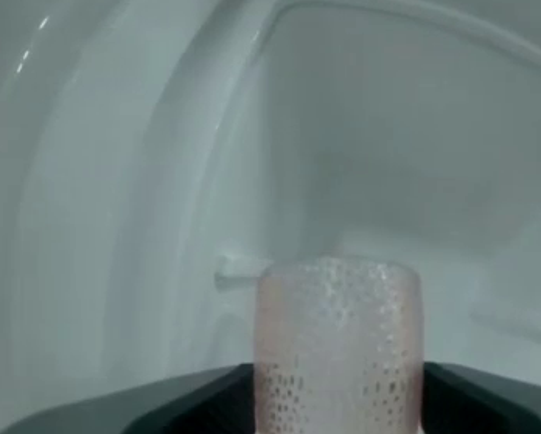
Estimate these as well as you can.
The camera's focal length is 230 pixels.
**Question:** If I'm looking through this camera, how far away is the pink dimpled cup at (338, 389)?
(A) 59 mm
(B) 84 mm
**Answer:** (A) 59 mm

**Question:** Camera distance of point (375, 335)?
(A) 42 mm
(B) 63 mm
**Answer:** (B) 63 mm

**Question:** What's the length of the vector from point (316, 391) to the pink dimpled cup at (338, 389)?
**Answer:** 7 mm

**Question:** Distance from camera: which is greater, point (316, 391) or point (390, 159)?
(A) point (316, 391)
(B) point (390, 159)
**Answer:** (B) point (390, 159)

